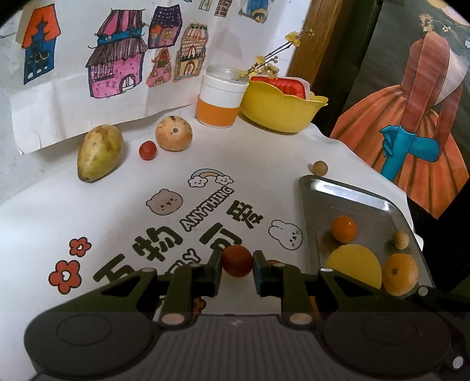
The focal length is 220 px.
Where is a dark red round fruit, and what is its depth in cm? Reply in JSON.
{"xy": [236, 260], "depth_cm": 14.0}
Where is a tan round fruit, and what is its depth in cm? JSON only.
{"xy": [174, 132], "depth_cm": 27.0}
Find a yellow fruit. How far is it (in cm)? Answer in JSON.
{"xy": [353, 264], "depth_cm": 15.8}
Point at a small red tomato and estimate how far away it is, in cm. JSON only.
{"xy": [148, 150], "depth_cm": 25.3}
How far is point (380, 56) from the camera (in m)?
0.486
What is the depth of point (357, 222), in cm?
27.8
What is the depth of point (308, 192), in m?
0.298
